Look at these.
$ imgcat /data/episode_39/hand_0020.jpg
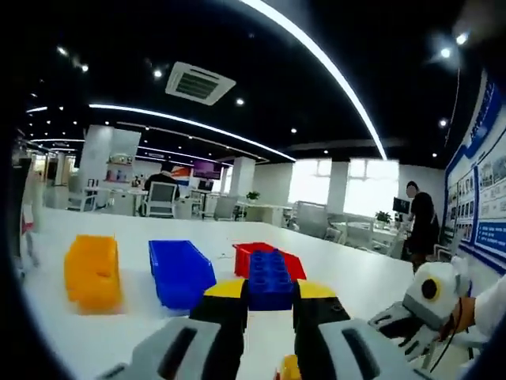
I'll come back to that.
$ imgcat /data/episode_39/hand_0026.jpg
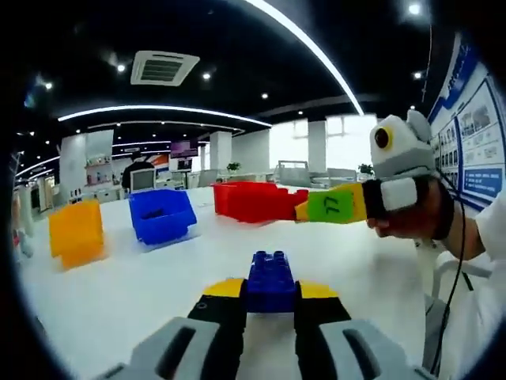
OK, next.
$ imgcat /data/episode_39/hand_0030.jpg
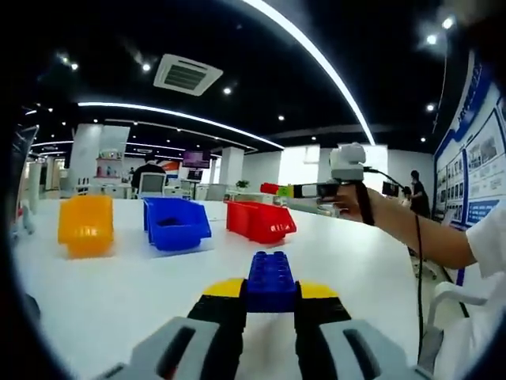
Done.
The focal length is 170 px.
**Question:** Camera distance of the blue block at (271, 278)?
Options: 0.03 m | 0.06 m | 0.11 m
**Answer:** 0.11 m

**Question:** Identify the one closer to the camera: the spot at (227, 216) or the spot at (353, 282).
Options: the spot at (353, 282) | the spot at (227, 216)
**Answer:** the spot at (353, 282)

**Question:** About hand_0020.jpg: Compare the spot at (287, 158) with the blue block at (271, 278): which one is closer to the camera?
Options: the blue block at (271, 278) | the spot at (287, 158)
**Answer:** the blue block at (271, 278)

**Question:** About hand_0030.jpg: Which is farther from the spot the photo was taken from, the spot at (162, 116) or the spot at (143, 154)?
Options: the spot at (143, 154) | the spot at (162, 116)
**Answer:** the spot at (143, 154)

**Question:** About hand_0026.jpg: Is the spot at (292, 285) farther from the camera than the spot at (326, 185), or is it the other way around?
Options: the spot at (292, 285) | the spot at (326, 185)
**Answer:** the spot at (326, 185)

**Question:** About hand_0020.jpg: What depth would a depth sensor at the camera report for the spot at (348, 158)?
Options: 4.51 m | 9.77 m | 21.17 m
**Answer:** 4.51 m

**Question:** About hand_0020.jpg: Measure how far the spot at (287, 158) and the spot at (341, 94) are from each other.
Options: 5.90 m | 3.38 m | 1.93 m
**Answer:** 3.38 m

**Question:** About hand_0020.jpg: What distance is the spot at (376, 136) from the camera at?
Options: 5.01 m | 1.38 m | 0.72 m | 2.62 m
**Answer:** 2.62 m

